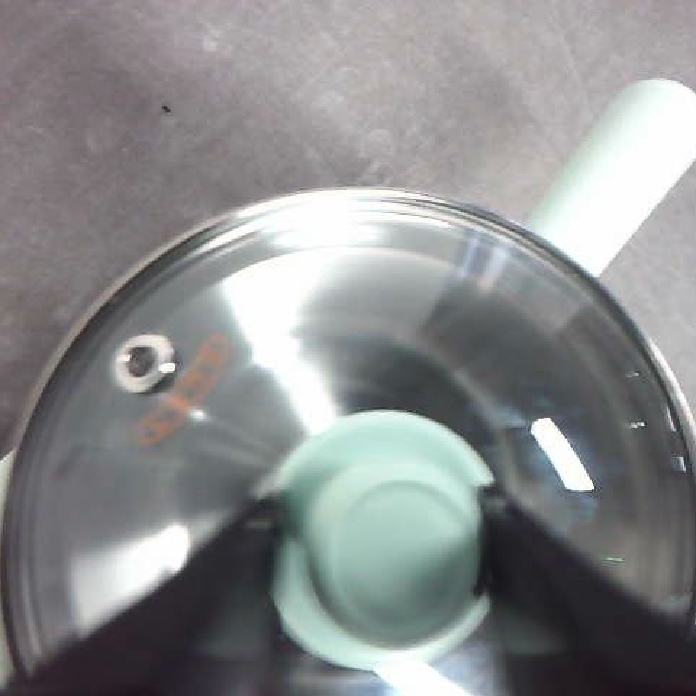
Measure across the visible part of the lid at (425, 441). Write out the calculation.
True span ≈ 15.3 cm
Edge pixels: (22, 441), (693, 441)
Span in pixels = 693 - 22 = 671 px
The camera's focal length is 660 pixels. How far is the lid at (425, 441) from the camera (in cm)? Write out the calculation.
Distance from the camera = focal length · true span / span in pixels = 660 · 15.3 / 671 = 15.0 cm
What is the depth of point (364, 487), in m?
0.101
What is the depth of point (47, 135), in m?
0.296
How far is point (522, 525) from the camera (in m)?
0.101
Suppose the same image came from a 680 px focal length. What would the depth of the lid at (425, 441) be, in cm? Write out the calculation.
Distance from the camera = focal length · true span / span in pixels = 680 · 15.3 / 671 = 15.5 cm
